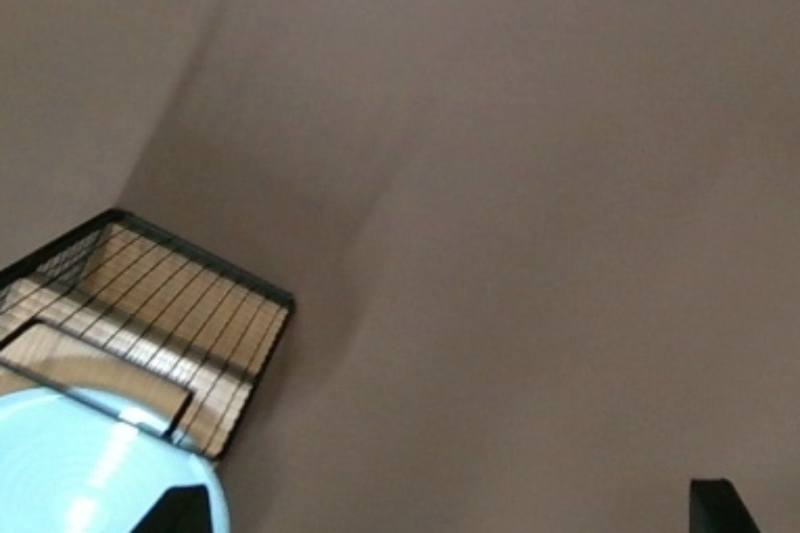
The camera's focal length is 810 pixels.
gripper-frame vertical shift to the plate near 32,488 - 14.2 centimetres down
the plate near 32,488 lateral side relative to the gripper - left
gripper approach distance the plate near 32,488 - 28.9 centimetres
